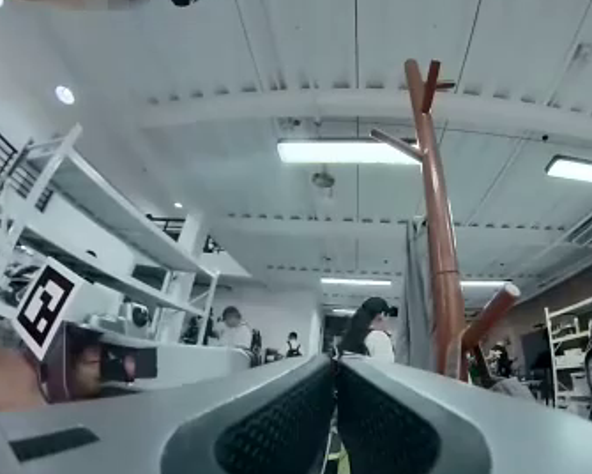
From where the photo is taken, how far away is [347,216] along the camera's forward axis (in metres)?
3.267

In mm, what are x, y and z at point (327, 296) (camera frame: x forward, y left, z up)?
(5346, -625, -1205)

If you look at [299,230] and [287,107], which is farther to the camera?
[299,230]

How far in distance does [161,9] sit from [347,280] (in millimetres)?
4276

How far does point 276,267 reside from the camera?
4960 millimetres

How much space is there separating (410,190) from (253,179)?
170.3cm

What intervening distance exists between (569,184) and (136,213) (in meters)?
3.960

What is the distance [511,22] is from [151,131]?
118.22 inches

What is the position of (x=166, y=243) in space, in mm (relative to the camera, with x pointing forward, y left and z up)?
(2122, 1048, -60)

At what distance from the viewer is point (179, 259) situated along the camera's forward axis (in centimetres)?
248.4

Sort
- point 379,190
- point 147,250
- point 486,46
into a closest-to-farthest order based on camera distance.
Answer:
point 486,46 → point 147,250 → point 379,190

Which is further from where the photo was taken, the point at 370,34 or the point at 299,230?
the point at 299,230

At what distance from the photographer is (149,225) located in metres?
1.872

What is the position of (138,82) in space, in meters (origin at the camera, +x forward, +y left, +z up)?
(1.947, 1.381, 1.268)

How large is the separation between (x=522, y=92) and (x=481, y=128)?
0.431 m

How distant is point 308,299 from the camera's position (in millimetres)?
5323

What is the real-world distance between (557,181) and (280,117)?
2.835 meters

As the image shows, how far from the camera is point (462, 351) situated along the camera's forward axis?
0.211 m

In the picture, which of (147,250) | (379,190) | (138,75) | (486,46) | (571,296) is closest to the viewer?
(486,46)

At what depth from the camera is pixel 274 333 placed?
524.9 cm

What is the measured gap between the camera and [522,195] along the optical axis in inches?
88.87

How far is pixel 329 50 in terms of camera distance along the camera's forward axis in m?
1.481

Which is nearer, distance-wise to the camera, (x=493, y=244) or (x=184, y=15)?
(x=184, y=15)
